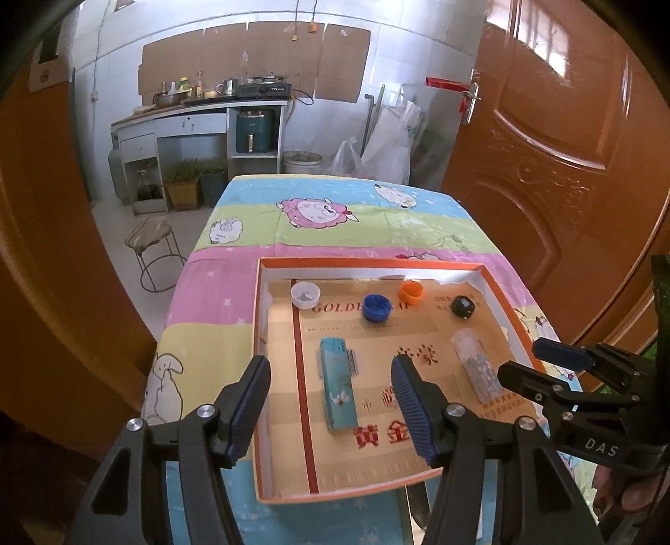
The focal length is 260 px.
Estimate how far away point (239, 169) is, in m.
1.49
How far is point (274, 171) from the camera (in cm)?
155.0
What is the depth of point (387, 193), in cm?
51.2
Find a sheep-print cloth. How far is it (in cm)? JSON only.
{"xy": [261, 216], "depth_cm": 38.7}
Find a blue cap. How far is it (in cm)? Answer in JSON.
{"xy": [377, 307], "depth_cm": 26.6}
